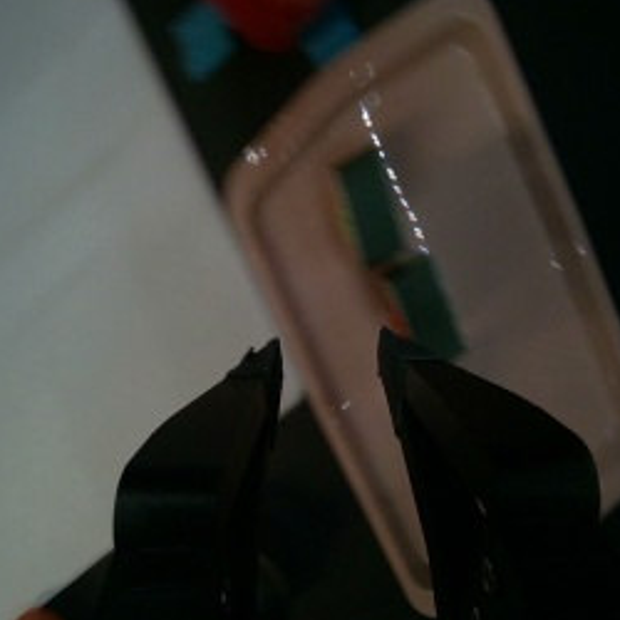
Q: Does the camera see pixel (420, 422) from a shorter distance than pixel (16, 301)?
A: yes
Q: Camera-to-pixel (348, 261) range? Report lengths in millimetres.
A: 204 millimeters.
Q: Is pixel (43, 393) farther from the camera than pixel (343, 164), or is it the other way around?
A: It's pixel (43, 393).
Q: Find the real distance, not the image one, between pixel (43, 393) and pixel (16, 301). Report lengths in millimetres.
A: I'd say 40 millimeters.
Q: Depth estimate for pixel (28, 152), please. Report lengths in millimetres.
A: 202 millimeters, roughly.
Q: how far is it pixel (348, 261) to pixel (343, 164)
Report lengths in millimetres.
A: Close to 42 millimeters.
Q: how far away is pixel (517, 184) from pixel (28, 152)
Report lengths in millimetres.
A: Around 255 millimeters, point to point.
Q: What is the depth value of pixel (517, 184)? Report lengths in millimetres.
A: I'd estimate 198 millimeters.
